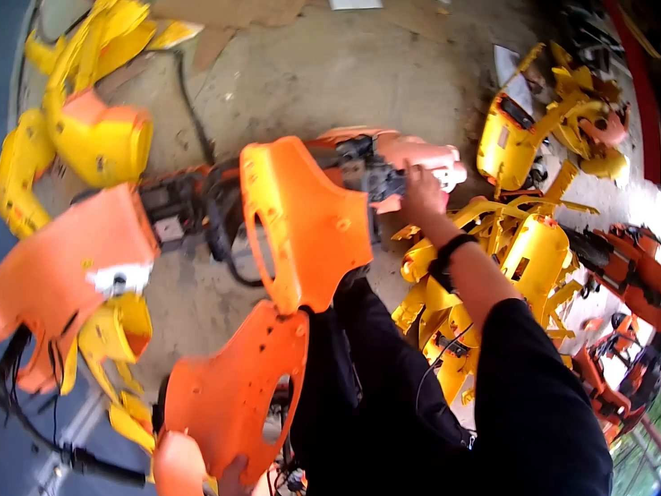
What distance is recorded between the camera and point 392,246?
3.777 feet

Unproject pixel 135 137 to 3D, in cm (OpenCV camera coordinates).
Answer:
(-63.8, -37.4, 68.6)

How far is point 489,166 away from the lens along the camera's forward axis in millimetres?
1003

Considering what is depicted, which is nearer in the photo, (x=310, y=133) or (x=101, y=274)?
(x=101, y=274)

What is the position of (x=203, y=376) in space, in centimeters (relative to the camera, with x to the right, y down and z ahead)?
(-17.3, 17.7, 31.9)

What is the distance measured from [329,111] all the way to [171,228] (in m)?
0.698

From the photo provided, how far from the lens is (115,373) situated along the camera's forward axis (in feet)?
3.946

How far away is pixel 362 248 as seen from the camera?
1.449 ft

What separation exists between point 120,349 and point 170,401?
0.956m

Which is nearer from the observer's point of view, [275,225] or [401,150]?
[275,225]

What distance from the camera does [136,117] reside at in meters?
0.676

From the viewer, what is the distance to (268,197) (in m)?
0.406

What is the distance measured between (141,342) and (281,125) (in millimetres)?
1166

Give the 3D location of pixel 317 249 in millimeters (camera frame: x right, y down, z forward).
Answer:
(-22, 2, 461)

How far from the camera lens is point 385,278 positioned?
3.804ft

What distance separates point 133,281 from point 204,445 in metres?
0.346

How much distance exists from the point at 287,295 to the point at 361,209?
0.195 metres

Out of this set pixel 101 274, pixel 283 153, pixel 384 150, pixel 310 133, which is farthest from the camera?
pixel 310 133

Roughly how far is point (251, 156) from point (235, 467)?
1.555 ft

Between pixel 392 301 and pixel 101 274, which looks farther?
pixel 392 301

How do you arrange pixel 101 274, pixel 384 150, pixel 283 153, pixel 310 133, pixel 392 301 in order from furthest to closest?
pixel 392 301 > pixel 310 133 > pixel 384 150 > pixel 101 274 > pixel 283 153

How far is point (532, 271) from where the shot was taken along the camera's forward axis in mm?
905

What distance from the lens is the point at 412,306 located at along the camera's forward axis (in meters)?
0.946
